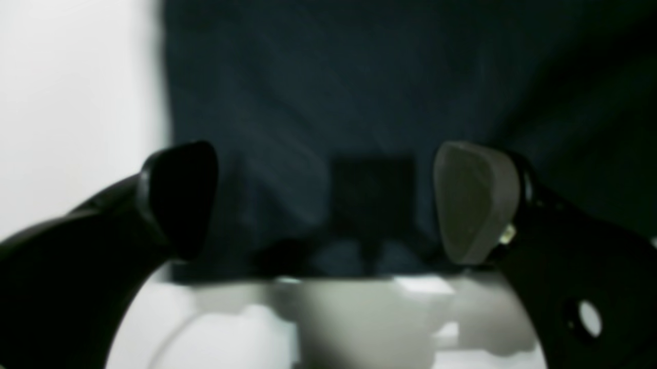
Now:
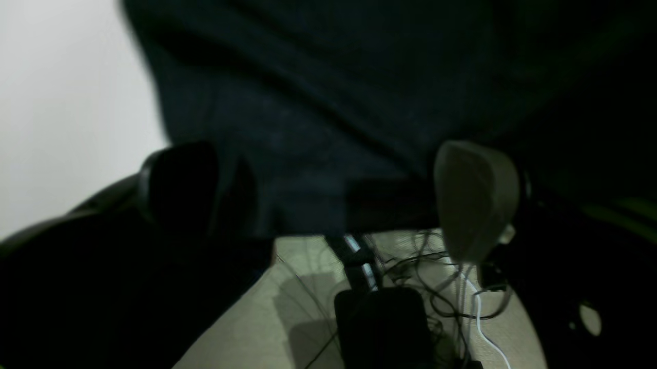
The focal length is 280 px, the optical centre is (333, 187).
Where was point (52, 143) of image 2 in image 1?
out of view
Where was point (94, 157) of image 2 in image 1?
out of view
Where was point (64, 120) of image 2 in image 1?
out of view
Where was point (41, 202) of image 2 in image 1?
out of view
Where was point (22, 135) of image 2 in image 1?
out of view
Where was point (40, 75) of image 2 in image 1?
out of view
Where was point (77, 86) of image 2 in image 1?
out of view
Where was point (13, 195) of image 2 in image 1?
out of view
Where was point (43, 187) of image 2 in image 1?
out of view
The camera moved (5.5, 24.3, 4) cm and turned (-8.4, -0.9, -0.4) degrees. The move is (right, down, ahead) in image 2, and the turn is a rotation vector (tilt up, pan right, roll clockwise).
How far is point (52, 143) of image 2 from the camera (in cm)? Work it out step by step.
Same point in image 1: out of view, so can't triangulate
Depth ≈ 18.5 cm
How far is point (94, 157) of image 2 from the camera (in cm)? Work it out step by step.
Same point in image 1: out of view, so can't triangulate
Depth ≈ 17.7 cm
